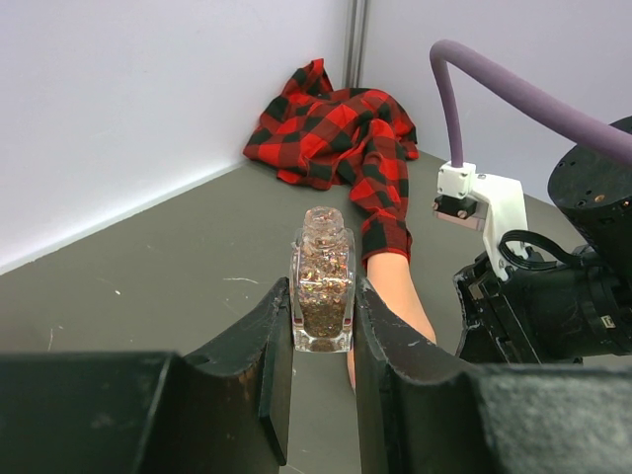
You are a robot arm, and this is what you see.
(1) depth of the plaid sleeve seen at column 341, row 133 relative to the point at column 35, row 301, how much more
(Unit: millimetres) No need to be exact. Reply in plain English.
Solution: Just about 195 millimetres.
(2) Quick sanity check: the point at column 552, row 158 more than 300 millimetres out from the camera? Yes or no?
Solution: Yes
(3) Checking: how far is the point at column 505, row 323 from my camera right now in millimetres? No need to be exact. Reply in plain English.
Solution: 236 millimetres, roughly.
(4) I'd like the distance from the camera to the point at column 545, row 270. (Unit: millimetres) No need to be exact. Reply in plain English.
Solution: 236 millimetres or so.
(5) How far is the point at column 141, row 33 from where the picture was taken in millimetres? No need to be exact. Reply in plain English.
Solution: The depth is 461 millimetres.
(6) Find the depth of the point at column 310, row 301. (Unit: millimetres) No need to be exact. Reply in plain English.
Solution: About 115 millimetres from the camera.
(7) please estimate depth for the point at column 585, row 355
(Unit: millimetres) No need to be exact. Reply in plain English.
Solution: Roughly 216 millimetres.
